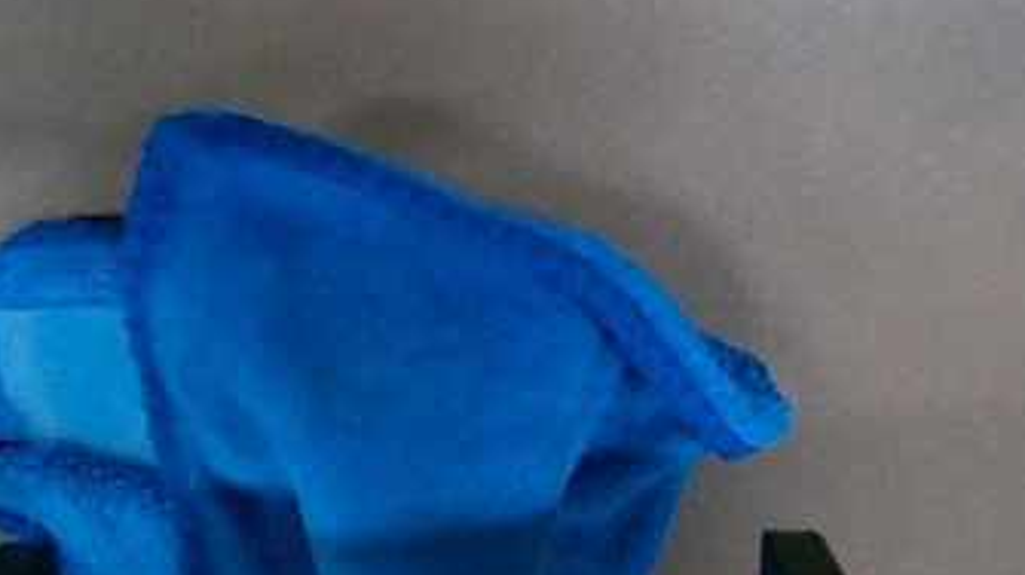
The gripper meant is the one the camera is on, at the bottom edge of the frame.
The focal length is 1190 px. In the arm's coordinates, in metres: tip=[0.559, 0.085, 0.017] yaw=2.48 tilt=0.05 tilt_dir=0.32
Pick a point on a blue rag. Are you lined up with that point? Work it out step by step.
Blue rag: pixel (350, 435)
Spot straight below the gripper: (412, 558)
Offset right in the picture ≈ -0.005 m
Offset up in the picture ≈ 0.025 m
Picture right, in the arm's axes = (cos(yaw), sin(yaw)) = (cos(2.48), sin(2.48)) = (-0.789, 0.614)
Picture up, in the arm's axes = (-sin(yaw), cos(yaw)) = (-0.614, -0.789)
Move = offset right · picture right + offset up · picture up = -0.005 · (-0.789, 0.614) + 0.025 · (-0.614, -0.789) = (-0.011, -0.023) m
Goal = tip + move = (0.559, 0.085) + (-0.011, -0.023) = (0.548, 0.062) m
Length of the move = √((-0.011)² + (-0.023)²) = 0.025 m
Lined up (within 0.02 m)? 0.025 ≥ 0.02, so no
